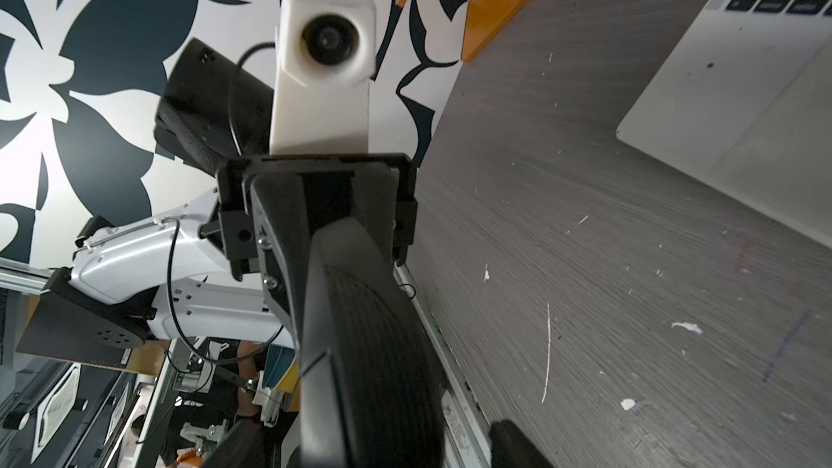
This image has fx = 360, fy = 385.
the silver laptop at pixel (776, 104) sideways correction:
Right 22.4 cm.
the silver laptop at pixel (776, 104) offset above or below gripper aim (wrist camera):
Up 5.7 cm.
